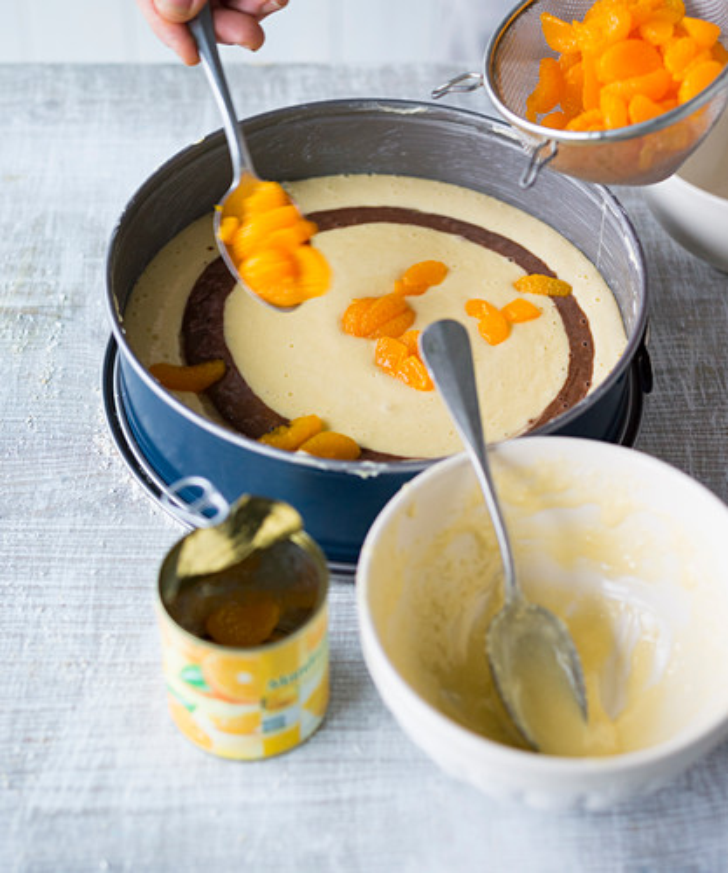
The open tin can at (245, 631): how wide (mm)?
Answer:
That'd be about 63 mm.
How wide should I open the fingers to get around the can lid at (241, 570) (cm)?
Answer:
Just about 7.1 cm.
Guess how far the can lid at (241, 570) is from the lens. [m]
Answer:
About 0.679 m from the camera.
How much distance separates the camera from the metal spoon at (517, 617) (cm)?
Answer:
I'd say 68.4 cm.
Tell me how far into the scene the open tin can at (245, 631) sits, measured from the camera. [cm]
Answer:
Maybe 67.3 cm.
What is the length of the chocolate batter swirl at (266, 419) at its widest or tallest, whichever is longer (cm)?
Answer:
I'd say 19.5 cm.
